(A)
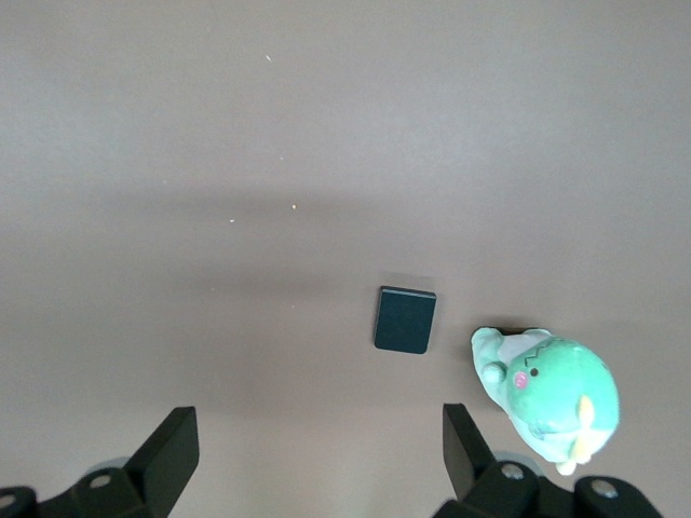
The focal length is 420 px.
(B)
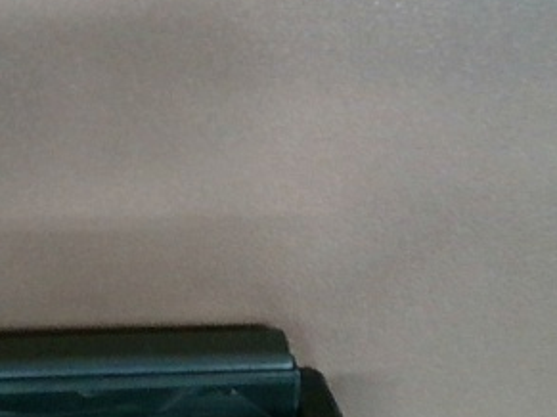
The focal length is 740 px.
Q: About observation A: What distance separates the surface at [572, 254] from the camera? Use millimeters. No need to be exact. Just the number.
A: 526
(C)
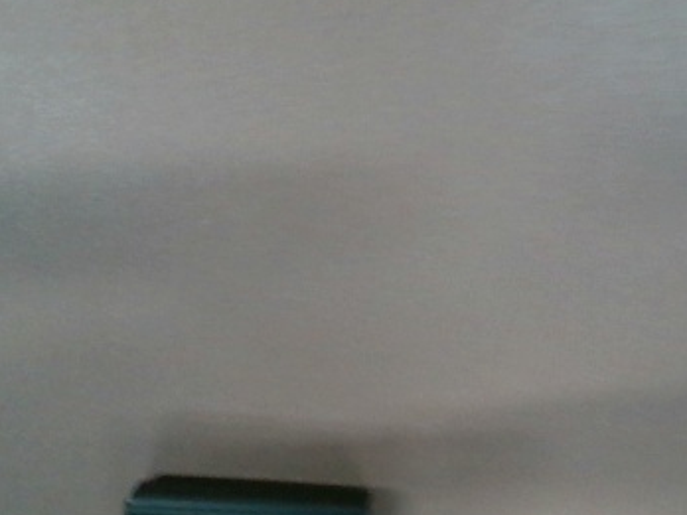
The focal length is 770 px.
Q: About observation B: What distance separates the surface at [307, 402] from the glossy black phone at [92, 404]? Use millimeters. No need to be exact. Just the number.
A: 39
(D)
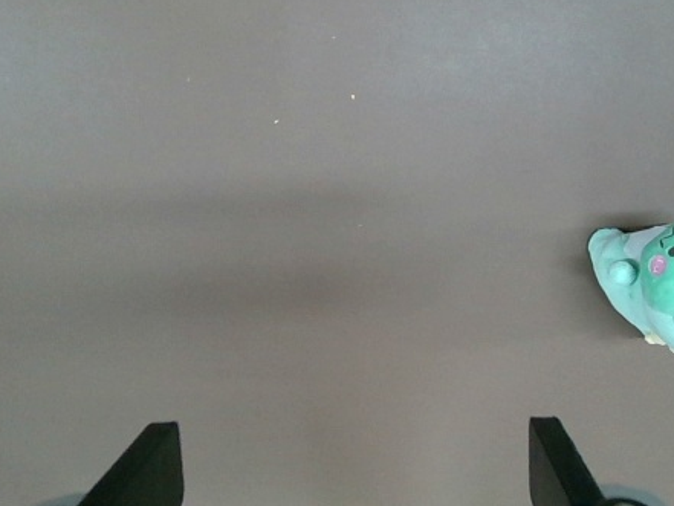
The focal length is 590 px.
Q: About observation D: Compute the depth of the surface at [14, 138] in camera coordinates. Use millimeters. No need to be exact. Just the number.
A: 647
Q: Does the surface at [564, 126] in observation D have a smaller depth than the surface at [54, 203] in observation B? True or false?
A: false
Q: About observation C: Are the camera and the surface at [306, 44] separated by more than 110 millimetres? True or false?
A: true
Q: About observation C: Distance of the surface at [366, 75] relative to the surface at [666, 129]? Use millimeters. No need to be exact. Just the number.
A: 83
